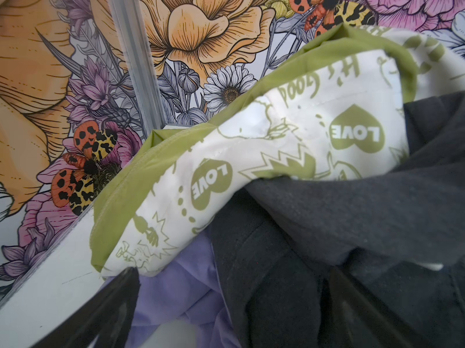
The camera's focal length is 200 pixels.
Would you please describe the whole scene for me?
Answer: A pile of crumpled fabric rests on a white surface, with a green and cream printed cloth, a dark grey cloth and a lavender cloth. The printed cloth has hearts with the word "LOVE" on it. Behind the pile is a colorful backdrop of illustrated flowers and orange butterflies with black spots.
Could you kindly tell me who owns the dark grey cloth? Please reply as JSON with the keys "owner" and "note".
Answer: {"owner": null, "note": "I'm afraid the photo doesn't show who owns the dark grey cloth."}
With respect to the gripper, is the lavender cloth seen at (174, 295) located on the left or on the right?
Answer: left
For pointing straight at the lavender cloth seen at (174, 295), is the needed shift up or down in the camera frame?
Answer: down
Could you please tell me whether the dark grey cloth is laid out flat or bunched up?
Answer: The dark grey cloth is bunched up.
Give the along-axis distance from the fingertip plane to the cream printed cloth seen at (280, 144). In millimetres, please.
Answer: roughly 30 mm
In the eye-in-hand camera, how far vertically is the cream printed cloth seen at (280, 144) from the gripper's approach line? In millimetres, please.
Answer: up 54 mm
